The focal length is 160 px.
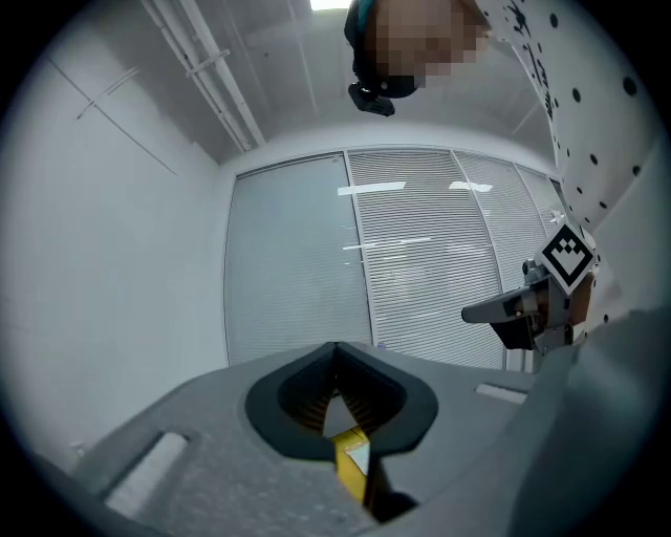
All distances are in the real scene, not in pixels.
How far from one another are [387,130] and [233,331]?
232.5cm

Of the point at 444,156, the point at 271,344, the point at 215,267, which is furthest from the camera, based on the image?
the point at 444,156

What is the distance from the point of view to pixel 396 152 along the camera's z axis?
1248 mm

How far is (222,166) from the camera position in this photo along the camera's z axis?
134.2 cm

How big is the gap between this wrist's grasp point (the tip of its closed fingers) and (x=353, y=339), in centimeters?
95.6

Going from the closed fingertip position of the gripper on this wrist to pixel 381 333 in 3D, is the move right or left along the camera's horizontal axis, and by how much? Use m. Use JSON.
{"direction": "right", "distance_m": 0.283}

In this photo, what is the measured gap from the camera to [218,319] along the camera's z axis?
1014mm

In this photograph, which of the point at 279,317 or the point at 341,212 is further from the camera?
the point at 341,212

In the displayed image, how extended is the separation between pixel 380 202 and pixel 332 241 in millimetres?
479

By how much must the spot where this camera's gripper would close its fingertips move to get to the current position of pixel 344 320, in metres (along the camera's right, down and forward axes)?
(0.045, 0.293, 0.885)

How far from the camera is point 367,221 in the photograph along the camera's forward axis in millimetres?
1117

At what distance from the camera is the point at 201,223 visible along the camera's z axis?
1.084 m

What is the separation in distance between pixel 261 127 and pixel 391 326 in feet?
8.163

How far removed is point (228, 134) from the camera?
141.5 centimetres

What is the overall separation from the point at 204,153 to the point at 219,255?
1.103 metres

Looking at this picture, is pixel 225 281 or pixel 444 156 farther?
pixel 444 156

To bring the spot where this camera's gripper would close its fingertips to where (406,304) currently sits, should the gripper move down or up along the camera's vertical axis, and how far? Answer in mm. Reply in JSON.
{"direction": "down", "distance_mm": 197}

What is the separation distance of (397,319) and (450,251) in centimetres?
64.9

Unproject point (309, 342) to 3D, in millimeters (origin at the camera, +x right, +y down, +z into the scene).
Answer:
(-174, 497, 977)

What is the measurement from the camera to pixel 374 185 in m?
1.180

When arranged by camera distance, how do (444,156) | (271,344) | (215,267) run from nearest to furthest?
1. (271,344)
2. (215,267)
3. (444,156)

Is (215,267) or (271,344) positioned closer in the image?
(271,344)

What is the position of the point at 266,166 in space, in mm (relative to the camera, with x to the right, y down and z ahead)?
(-652, -949, 1272)

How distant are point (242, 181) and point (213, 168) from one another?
432 millimetres

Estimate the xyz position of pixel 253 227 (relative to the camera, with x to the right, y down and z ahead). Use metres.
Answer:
(-0.669, -0.323, 1.173)

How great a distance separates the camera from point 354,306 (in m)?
1.008

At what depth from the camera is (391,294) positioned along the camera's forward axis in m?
1.007
